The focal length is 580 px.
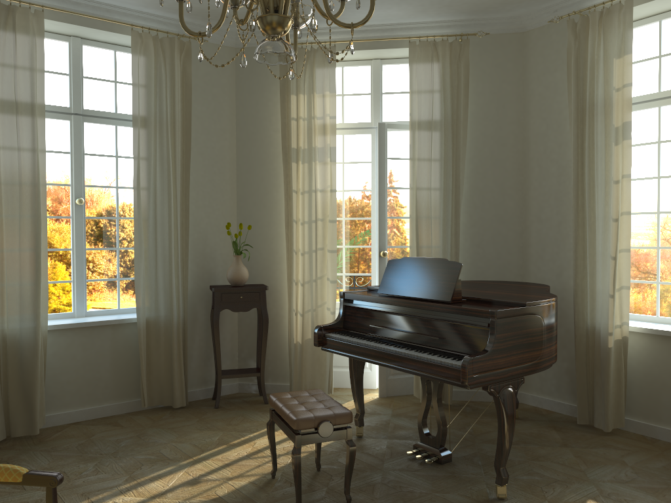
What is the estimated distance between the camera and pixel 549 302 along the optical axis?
12.1ft

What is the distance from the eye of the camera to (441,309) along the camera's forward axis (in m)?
3.70

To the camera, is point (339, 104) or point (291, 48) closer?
point (291, 48)

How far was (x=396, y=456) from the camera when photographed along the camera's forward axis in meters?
4.19

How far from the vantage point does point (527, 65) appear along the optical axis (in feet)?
17.8

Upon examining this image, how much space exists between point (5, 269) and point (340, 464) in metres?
3.00

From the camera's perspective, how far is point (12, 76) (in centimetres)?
453

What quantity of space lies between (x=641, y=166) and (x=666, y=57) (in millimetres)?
890

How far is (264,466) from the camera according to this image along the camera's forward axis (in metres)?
4.01

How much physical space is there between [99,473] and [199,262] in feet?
7.39

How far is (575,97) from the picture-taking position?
15.8 feet

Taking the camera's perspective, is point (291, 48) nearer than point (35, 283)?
Yes

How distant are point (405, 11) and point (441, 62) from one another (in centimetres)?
57

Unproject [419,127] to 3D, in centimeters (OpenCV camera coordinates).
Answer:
(77, -115, 537)

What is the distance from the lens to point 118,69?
18.0 ft

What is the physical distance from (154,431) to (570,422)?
3472 millimetres

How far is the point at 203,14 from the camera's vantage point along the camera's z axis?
5244 mm

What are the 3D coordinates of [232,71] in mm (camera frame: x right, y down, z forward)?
(-1036, -1812, 5833)

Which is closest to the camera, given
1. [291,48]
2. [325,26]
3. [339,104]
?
[291,48]

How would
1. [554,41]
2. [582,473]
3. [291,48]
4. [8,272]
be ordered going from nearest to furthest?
[291,48]
[582,473]
[8,272]
[554,41]

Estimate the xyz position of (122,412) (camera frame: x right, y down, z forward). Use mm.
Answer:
(-1914, 1448, 5230)

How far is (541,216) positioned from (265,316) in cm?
272

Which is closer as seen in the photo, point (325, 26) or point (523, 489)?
point (523, 489)
